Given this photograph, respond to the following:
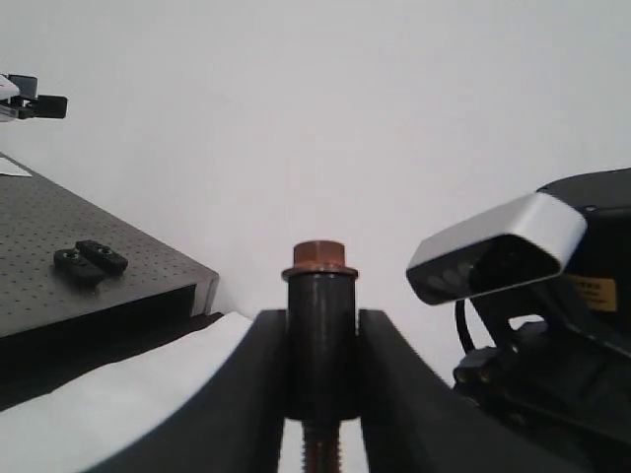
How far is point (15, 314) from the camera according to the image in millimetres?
628

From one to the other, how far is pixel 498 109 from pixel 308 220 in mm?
344

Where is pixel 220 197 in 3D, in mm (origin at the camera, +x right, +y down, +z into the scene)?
(-181, -33, 916)

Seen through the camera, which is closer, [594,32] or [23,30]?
[594,32]

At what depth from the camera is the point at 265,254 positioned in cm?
88.1

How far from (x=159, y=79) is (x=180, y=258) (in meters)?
0.353

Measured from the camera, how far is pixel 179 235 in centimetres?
97.6

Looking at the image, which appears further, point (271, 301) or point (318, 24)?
point (271, 301)

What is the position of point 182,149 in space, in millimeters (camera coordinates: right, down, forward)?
(-259, -128, 947)

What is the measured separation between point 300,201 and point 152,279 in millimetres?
286

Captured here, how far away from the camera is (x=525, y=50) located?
63.9cm

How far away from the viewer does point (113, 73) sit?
101.1 centimetres

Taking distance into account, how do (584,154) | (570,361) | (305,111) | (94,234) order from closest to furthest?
(570,361) → (584,154) → (305,111) → (94,234)

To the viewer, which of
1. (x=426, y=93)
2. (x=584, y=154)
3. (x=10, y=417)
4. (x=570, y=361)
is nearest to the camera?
(x=570, y=361)

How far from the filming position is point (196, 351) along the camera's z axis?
0.769 meters

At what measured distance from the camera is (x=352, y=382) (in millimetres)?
109

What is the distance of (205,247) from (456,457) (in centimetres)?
91.9

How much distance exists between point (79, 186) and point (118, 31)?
35.4 centimetres

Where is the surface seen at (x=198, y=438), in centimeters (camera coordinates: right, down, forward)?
(-1.6, 3.0, 6.6)

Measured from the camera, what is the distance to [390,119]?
2.423ft

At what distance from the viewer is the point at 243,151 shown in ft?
2.883

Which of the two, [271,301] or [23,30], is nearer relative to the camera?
[271,301]

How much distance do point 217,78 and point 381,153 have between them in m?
0.346
